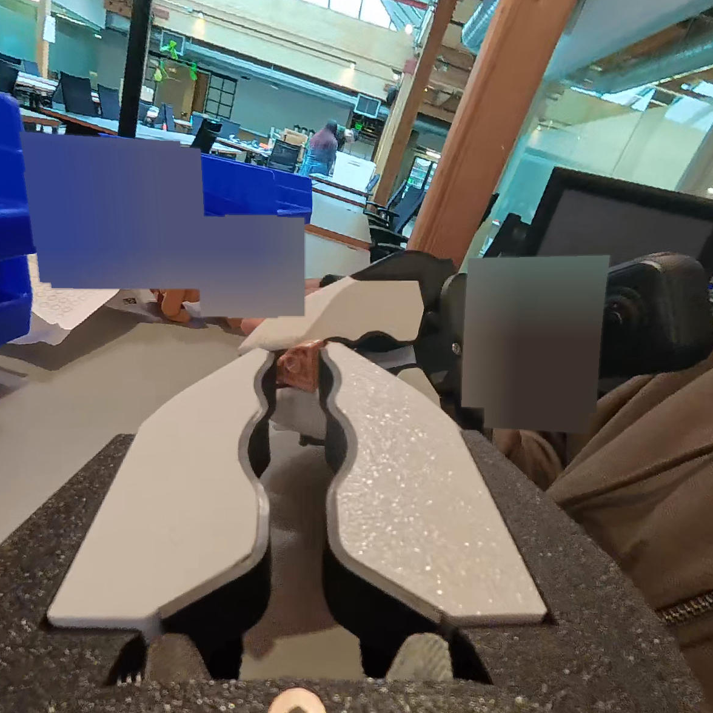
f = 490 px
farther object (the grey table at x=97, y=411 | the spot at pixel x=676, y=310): the grey table at x=97, y=411
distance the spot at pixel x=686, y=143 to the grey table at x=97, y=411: 3586 millimetres
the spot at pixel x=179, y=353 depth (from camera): 384 millimetres
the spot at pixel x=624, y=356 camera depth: 205 millimetres
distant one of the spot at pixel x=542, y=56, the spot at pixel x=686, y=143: the spot at pixel x=686, y=143
